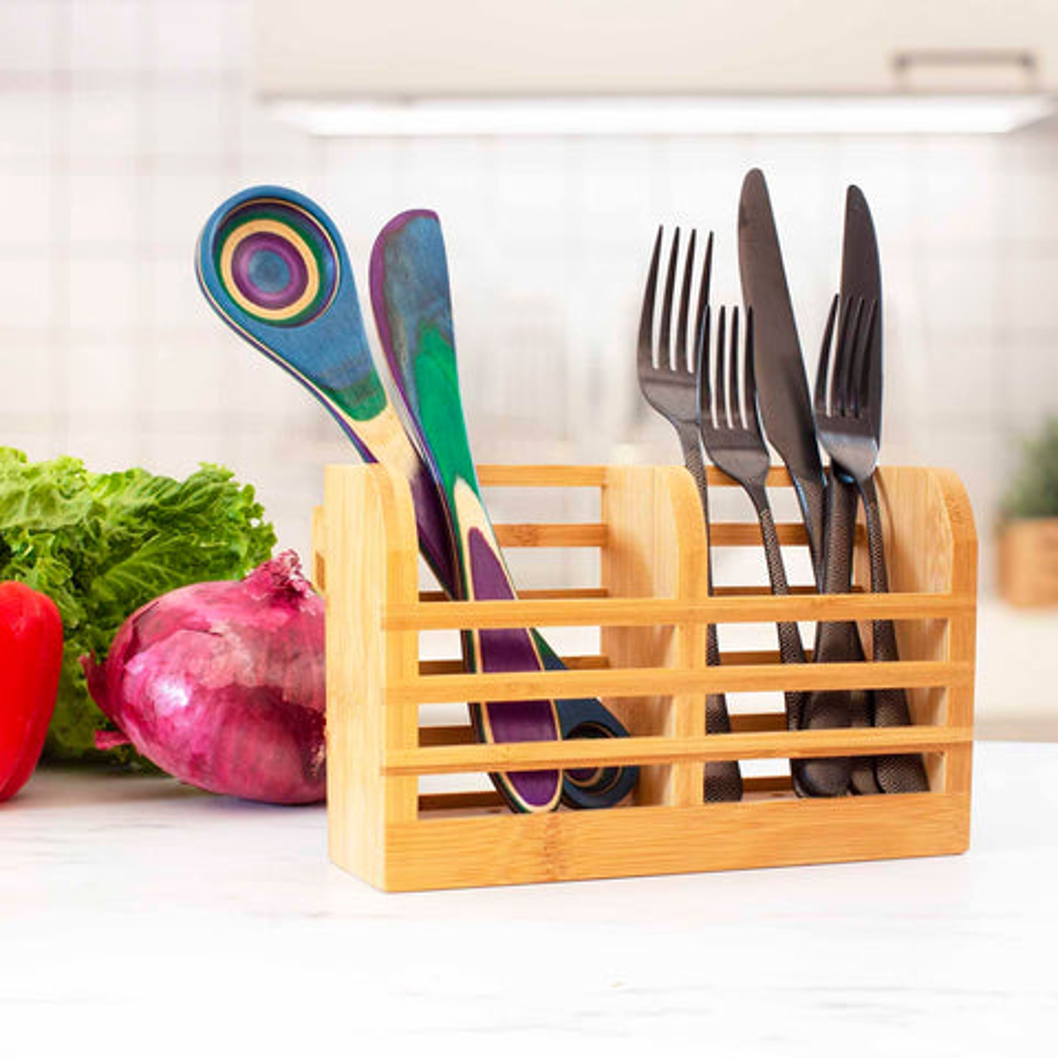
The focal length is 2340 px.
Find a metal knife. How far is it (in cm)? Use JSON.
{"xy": [779, 355], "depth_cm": 88.1}
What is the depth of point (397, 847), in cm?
78.8
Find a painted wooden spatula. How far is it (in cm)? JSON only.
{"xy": [450, 466], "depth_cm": 81.9}
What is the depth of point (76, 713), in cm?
103.7
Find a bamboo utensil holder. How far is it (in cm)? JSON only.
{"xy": [631, 684], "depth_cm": 80.5}
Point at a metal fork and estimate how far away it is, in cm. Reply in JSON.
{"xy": [682, 413], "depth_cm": 86.8}
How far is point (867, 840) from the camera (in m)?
0.84
